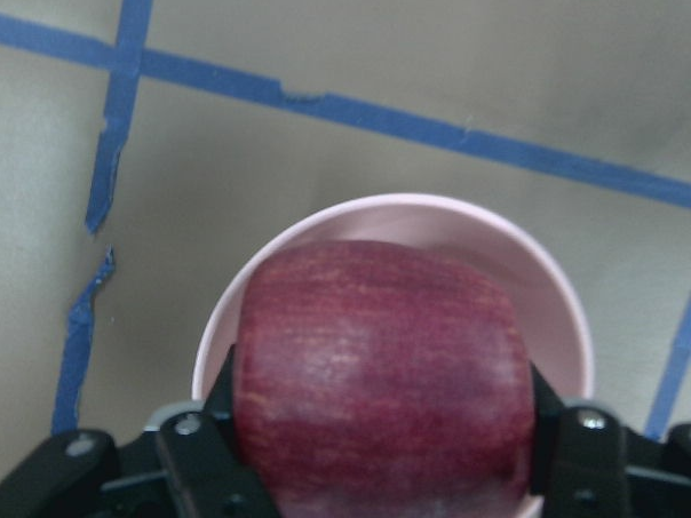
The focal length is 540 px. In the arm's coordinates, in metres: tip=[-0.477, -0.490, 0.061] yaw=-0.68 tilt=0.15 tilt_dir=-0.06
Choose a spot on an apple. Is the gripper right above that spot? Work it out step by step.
Apple: pixel (384, 392)
Spot straight below the gripper: (372, 371)
Gap right in the picture ≈ -0.004 m
Gap up in the picture ≈ 0.013 m, ignoring height (the point only appears below the landing spot because of the viewpoint)
Picture right, in the arm's axes = (cos(yaw), sin(yaw)) = (cos(-0.68), sin(-0.68)) = (0.778, -0.629)
Picture up, in the arm's axes = (-sin(yaw), cos(yaw)) = (0.629, 0.778)
Move = gap right × picture right + gap up × picture up = -0.004 × (0.778, -0.629) + 0.013 × (0.629, 0.778) = (0.005, 0.013) m
New position = tip + move = (-0.477, -0.490) + (0.005, 0.013) = (-0.472, -0.477) m
Length of the move = √(0.005² + 0.013²) = 0.014 m
Lined up (within 0.02 m)? 0.014 < 0.02, so yes
